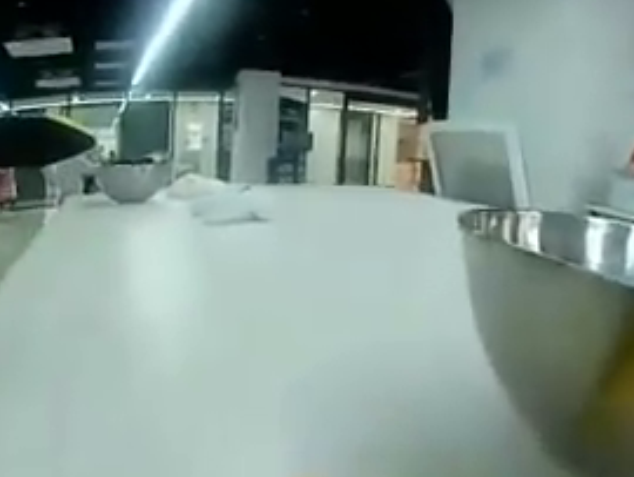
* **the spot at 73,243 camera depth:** 0.62 m
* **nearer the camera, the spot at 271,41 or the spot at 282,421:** the spot at 282,421
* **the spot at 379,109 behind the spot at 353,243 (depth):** 5.62 m
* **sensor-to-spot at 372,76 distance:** 5.96 m
